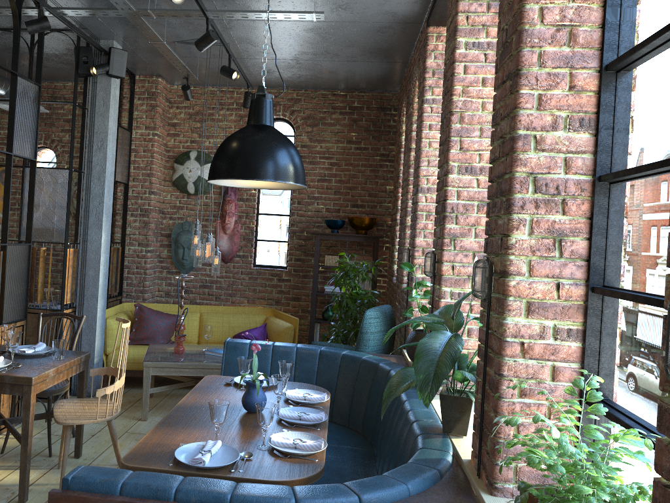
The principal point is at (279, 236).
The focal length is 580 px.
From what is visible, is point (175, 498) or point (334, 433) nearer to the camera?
point (175, 498)

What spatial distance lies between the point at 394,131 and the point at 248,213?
6.26ft

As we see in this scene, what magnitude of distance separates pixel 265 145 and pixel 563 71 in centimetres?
139

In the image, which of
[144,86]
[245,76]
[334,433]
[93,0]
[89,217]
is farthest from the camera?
[144,86]

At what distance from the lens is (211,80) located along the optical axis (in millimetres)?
6554

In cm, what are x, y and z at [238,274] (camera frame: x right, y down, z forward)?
(-49, 45, 675)

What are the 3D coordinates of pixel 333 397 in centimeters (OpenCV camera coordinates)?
(37, 110, 395)

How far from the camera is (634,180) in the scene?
1627mm

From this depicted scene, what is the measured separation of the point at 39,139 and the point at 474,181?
569 centimetres

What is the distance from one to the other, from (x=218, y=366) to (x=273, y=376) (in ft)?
6.07

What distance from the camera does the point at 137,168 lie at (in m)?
6.51

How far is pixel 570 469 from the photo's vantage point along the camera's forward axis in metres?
1.33

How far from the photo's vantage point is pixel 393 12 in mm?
4325

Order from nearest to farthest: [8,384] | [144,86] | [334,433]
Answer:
[8,384], [334,433], [144,86]

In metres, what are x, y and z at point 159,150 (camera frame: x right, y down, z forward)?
(-1.39, -0.99, 6.64)

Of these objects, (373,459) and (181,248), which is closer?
(373,459)

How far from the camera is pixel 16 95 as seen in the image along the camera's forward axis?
4.22m

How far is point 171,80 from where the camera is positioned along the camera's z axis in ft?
21.8

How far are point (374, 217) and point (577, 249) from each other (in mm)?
4787

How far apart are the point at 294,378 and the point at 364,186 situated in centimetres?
310

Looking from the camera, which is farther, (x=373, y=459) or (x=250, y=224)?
(x=250, y=224)

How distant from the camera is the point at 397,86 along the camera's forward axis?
6.34 meters

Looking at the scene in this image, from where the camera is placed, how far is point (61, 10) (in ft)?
15.3
